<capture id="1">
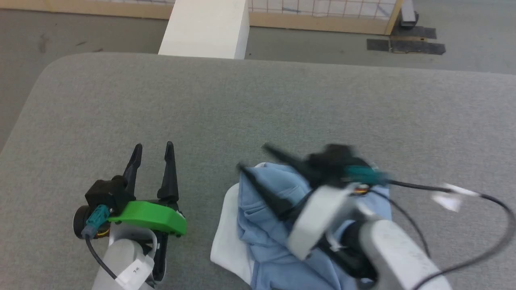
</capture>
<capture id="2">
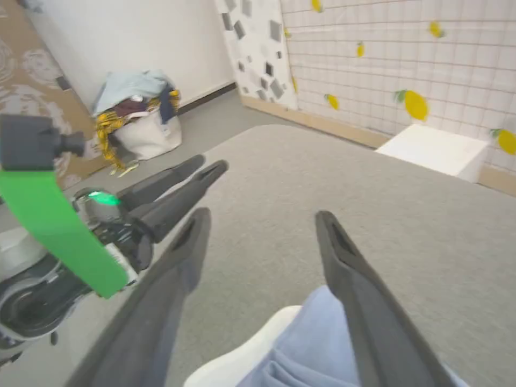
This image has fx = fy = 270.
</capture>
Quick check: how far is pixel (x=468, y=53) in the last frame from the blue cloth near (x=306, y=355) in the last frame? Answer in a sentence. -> They're about 86.7 centimetres apart.
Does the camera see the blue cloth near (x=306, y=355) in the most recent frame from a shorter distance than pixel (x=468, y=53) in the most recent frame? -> yes
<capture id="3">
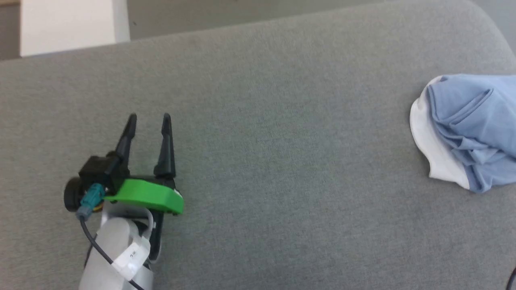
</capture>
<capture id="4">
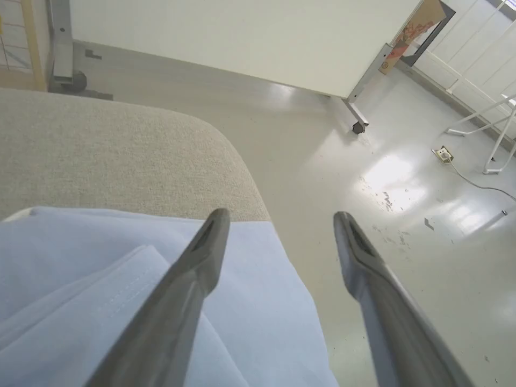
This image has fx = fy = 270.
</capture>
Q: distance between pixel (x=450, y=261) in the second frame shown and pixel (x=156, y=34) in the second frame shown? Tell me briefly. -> roughly 197.6 centimetres
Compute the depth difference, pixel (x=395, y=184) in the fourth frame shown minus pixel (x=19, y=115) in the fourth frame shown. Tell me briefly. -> About 99.7 centimetres further away.
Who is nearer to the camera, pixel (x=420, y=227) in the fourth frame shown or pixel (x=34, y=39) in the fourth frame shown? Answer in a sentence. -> Pretty sure it's pixel (x=34, y=39) in the fourth frame shown.
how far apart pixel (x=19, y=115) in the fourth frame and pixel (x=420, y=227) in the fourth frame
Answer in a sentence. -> I'd say 128.3 centimetres.
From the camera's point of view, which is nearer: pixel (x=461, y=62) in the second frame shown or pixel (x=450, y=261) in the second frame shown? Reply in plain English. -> Pixel (x=450, y=261) in the second frame shown, by the look of it.
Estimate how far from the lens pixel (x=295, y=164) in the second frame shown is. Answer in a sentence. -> The camera is 40.5 centimetres from pixel (x=295, y=164) in the second frame shown.
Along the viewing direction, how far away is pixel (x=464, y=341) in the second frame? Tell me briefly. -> Approximately 19.0 centimetres.
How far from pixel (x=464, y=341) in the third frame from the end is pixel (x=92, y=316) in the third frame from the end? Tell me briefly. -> Around 38.7 centimetres.
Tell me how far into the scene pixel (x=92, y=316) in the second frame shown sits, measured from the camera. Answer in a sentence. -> That's 32.7 centimetres.
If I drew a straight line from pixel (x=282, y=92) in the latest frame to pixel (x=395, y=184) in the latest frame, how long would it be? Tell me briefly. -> Estimated: 72.9 centimetres.
